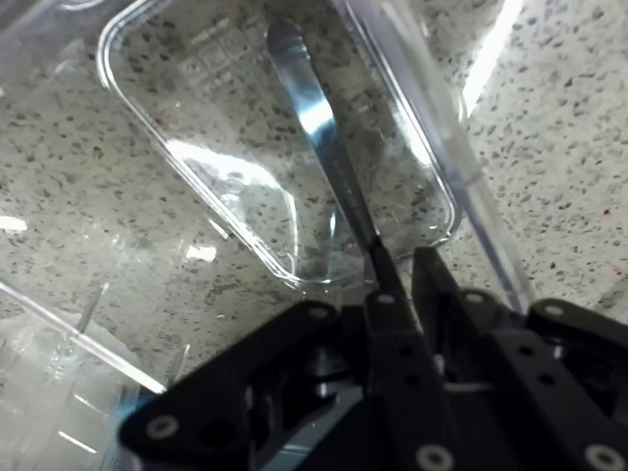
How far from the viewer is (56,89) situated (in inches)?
7.16

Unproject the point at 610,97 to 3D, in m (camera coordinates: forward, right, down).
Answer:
(0.173, 0.107, -0.050)

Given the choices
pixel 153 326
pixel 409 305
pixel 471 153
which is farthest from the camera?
pixel 153 326

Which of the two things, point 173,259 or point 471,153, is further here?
point 173,259

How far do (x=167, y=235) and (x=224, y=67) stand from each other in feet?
0.31

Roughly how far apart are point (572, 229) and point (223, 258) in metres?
0.17

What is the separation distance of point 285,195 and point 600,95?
0.417 feet

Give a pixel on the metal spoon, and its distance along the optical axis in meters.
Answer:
[316,117], 0.175 meters

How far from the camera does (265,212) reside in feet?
0.72

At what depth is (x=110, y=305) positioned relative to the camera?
0.904 feet

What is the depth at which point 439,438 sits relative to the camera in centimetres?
7.3

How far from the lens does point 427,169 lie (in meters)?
0.20

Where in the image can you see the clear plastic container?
(445, 131)

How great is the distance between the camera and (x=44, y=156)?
0.670 ft

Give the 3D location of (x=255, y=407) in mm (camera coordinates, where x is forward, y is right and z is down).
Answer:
(95, -12, 34)

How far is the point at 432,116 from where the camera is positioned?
0.18 m

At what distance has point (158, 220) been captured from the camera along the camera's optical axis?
22.7 cm

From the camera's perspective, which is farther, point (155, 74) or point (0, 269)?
point (0, 269)
